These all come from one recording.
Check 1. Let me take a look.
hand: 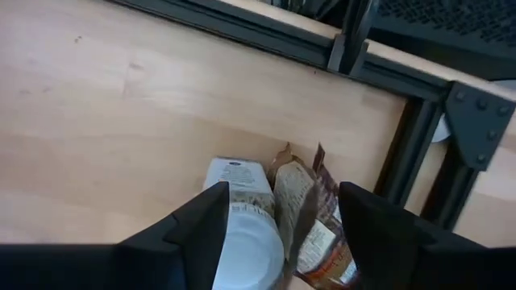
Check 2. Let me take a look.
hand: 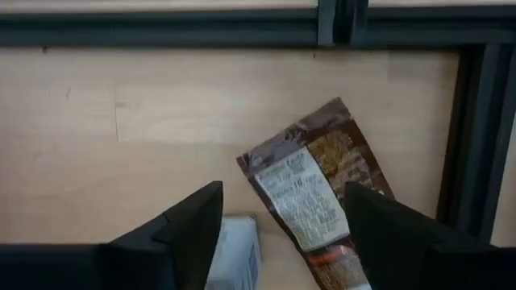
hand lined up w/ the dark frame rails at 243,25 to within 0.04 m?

no

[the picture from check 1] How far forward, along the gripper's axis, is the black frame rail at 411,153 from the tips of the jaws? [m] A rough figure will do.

About 0.10 m, forward only.

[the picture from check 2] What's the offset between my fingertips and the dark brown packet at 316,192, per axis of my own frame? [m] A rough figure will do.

About 0.03 m to the right, 0.03 m down and 0.06 m forward.

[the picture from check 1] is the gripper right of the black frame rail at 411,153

no

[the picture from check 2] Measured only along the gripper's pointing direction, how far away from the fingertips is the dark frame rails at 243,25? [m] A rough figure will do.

0.07 m in the pointing direction.

